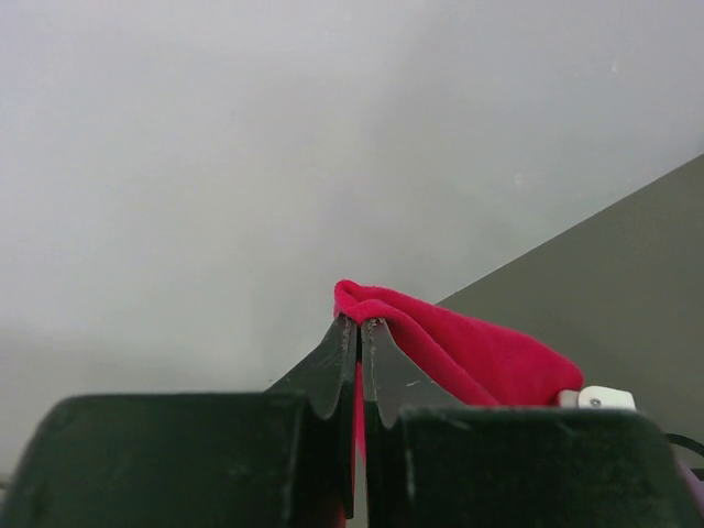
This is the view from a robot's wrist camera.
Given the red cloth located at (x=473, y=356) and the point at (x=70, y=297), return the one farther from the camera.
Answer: the point at (x=70, y=297)
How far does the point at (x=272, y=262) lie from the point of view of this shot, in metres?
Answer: about 0.486 metres
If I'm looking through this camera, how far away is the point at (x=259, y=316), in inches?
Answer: about 21.2 inches
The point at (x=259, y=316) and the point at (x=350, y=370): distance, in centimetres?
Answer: about 46.4 centimetres
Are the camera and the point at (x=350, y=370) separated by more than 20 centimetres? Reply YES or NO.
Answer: NO
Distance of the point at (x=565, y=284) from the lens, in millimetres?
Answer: about 626 millimetres
